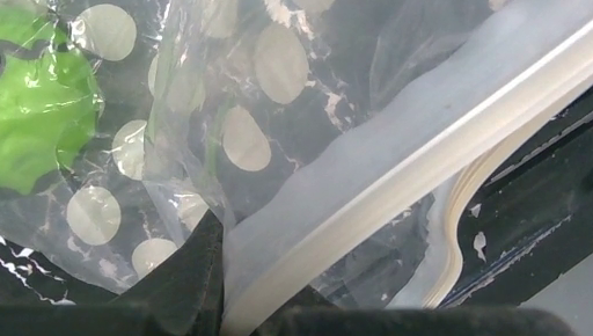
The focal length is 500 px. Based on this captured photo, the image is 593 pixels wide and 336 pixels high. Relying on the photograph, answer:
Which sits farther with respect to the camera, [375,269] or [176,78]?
[375,269]

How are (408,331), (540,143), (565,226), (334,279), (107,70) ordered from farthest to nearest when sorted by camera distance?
(565,226) > (540,143) > (334,279) > (107,70) > (408,331)

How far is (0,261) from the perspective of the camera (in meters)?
0.261

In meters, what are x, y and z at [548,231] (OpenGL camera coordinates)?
(0.208, -0.052, -0.444)

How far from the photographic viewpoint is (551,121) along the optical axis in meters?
0.410

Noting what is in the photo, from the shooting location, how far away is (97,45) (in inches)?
10.10

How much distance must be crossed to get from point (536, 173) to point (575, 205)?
5.9cm

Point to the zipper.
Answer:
(473, 131)

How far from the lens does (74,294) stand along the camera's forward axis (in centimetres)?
28.6

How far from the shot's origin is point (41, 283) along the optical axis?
27.4cm

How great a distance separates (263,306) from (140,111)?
0.217 m

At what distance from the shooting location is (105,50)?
0.849 feet

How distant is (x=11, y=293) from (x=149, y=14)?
0.579 feet

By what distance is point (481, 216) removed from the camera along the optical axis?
0.410 m

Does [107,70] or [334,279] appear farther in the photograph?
[334,279]

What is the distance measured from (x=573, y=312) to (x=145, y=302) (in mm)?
516

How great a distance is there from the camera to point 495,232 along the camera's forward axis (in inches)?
16.56

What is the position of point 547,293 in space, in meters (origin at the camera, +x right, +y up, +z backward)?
(0.219, -0.111, -0.470)
